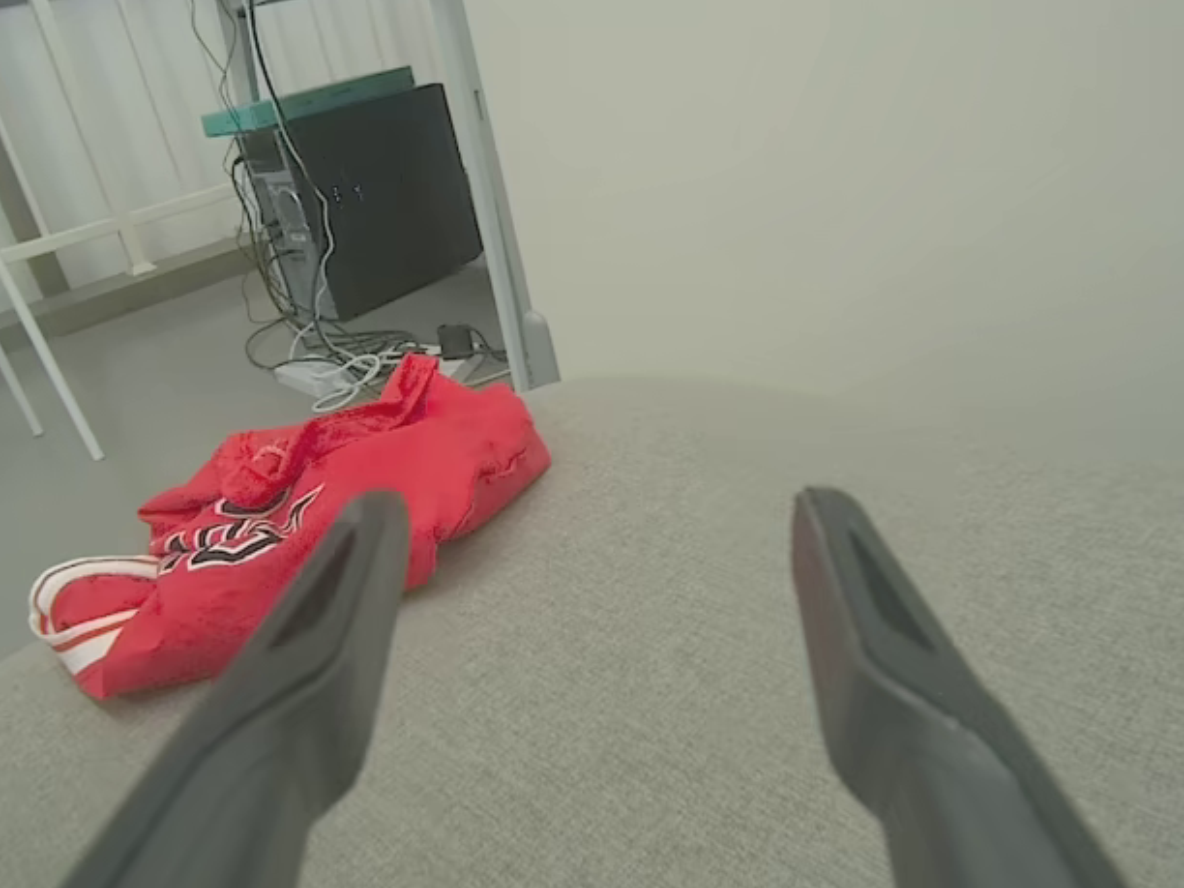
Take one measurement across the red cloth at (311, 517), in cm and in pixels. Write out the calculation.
Actual size ≈ 22.4 cm
Edges: (40, 638), (530, 420)
Size in the image = √((530 - 40)² + (638 - 420)²) = 536 px
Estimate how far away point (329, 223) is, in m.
2.192
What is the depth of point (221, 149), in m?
2.899
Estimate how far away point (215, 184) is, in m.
2.922
